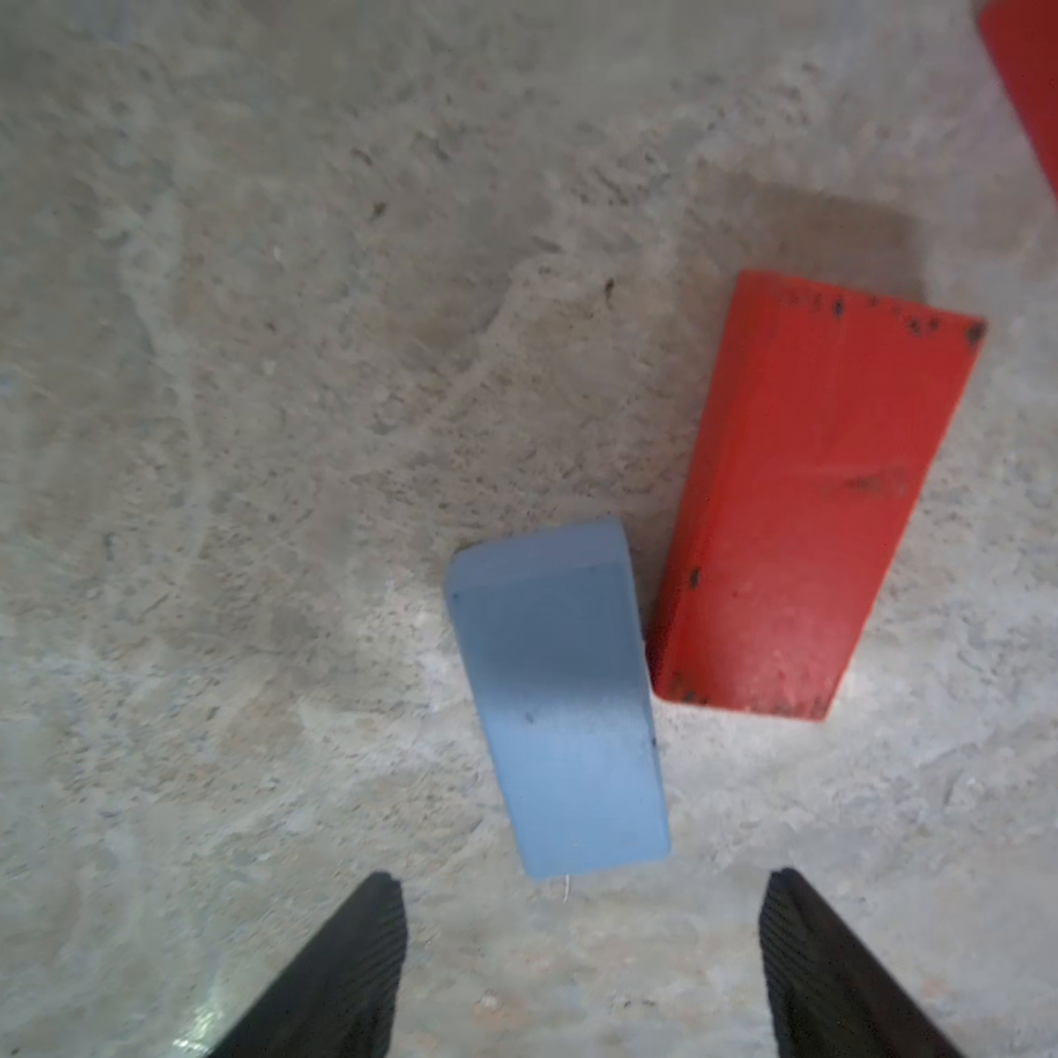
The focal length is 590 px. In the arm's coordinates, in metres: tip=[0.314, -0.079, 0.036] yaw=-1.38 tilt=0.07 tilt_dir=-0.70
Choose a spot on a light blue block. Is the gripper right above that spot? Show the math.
Light blue block: pixel (560, 705)
Spot straight below the gripper: (583, 831)
Offset right in the image: about -0.004 m
Offset up in the image: about 0.026 m
Image right, in the arm's axes = (cos(yaw), sin(yaw)) = (cos(-1.38), sin(-1.38)) = (0.190, -0.982)
Image up, in the arm's axes = (-sin(yaw), cos(yaw)) = (0.982, 0.190)
Move = offset right * image right + offset up * image up = -0.004 * (0.190, -0.982) + 0.026 * (0.982, 0.190) = (0.025, 0.009) m
New position = tip + move = (0.314, -0.079) + (0.025, 0.009) = (0.339, -0.070) m
Length of the move = sqrt(0.025^2 + 0.009^2) = 0.027 m
Lined up (within 0.02 m)? 0.027 >= 0.02, so no
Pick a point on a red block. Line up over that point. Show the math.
Red block: pixel (800, 495)
Spot straight below the gripper: (583, 831)
Offset right in the image: about 0.030 m
Offset up in the image: about 0.058 m
Image right, in the arm's axes = (cos(yaw), sin(yaw)) = (cos(-1.38), sin(-1.38)) = (0.190, -0.982)
Image up, in the arm's axes = (-sin(yaw), cos(yaw)) = (0.982, 0.190)
Move = offset right * image right + offset up * image up = 0.030 * (0.190, -0.982) + 0.058 * (0.982, 0.190) = (0.063, -0.018) m
New position = tip + move = (0.314, -0.079) + (0.063, -0.018) = (0.377, -0.097) m
Length of the move = sqrt(0.063^2 + (-0.018)^2) = 0.066 m
Already lined up (within 0.02 m)? 0.066 >= 0.02, so no
